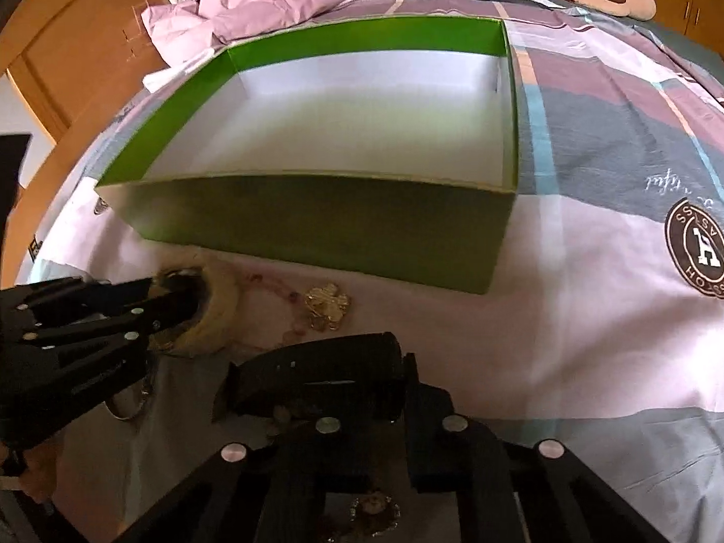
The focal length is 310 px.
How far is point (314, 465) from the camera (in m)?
0.06
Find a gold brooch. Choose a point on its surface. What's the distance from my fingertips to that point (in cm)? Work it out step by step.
Where the fingertips would meet: at (394, 370), depth ≈ 12.9 cm
Gold brooch: at (326, 305), depth ≈ 14.9 cm
Forward = object depth - fingertip depth = 14.9 - 12.9 = 2.0 cm
Right of the fingertips ≈ -3.2 cm
Down from the fingertips ≈ -2.6 cm
Straight-line distance = sqrt(forward^2 + right^2 + down^2) = sqrt(2.0^2 + (-3.2)^2 + (-2.6)^2) = 4.6 cm
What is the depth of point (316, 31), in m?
0.21
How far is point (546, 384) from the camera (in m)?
0.12
